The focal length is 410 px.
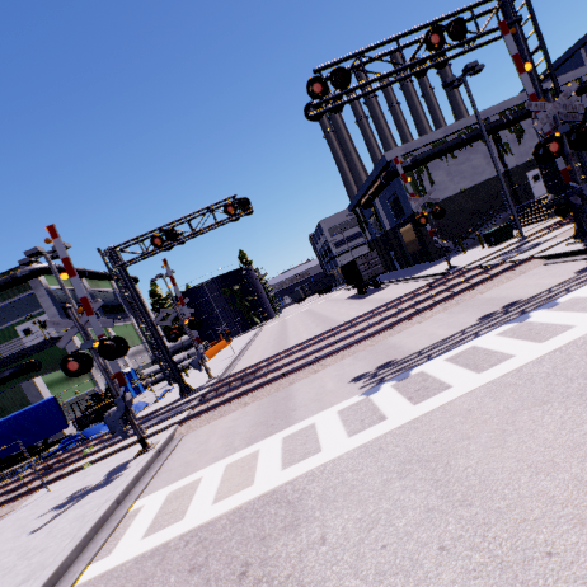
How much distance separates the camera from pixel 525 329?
28.4 feet

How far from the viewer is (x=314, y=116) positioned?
574 inches

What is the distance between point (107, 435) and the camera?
21627 millimetres

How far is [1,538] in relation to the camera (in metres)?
11.0

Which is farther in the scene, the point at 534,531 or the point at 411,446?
the point at 411,446

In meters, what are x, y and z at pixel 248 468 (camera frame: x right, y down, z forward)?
(-0.91, 3.67, 8.29)

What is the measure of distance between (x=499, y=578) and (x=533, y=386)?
3.69 meters

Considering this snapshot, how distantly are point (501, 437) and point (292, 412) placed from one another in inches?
260

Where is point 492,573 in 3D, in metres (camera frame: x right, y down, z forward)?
(1.71, 2.41, 3.08)

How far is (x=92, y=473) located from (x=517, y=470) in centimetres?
1396

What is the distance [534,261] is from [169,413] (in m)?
17.2

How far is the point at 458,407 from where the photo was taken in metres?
6.47

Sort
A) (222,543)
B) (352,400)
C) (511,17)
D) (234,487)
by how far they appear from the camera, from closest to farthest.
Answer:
(222,543) → (234,487) → (352,400) → (511,17)

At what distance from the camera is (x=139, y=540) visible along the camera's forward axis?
287 inches

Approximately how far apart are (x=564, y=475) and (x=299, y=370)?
12.0m

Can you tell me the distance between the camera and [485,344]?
29.1ft

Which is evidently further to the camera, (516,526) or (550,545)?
(516,526)

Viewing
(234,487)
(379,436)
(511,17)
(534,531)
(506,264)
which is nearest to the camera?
(534,531)

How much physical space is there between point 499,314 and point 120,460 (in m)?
12.9

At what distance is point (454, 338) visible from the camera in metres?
10.6

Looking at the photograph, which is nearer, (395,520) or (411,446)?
(395,520)

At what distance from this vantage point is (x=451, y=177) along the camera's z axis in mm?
38186

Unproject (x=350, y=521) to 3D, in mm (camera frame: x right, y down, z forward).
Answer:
(720, 2884, 4791)
